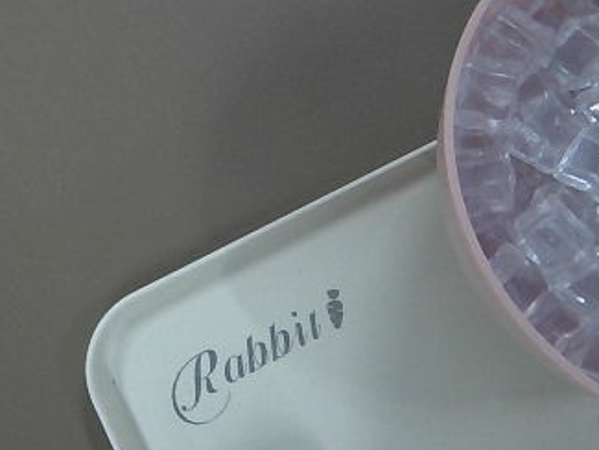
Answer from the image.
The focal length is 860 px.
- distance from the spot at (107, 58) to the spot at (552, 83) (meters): 0.20
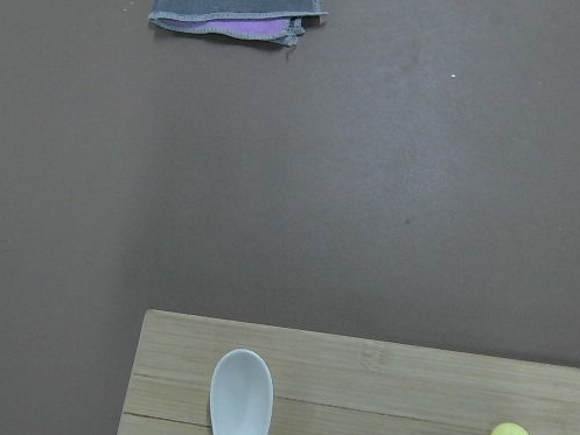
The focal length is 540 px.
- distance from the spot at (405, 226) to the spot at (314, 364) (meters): 0.11
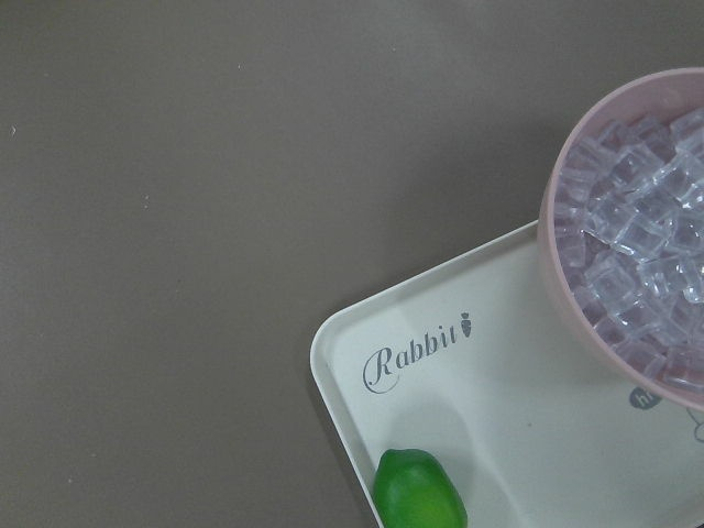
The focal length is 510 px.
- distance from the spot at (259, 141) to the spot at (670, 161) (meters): 0.28
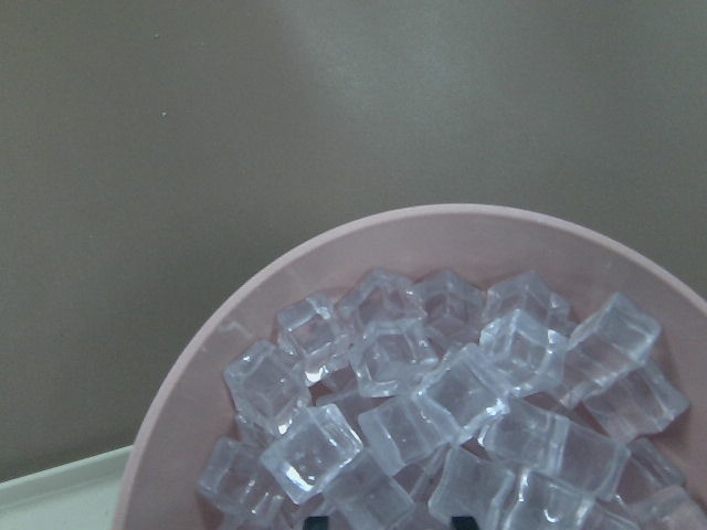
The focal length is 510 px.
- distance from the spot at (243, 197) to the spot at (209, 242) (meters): 0.03
